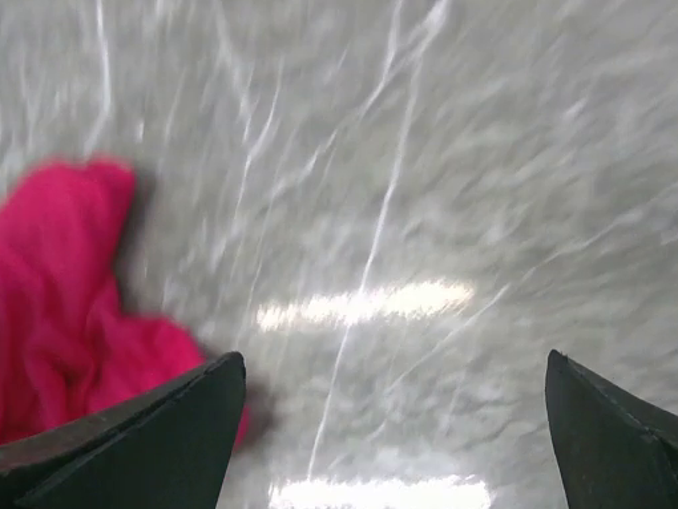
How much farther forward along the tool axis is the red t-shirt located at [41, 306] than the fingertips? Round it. 14 centimetres
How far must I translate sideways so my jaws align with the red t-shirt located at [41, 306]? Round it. left 24 centimetres
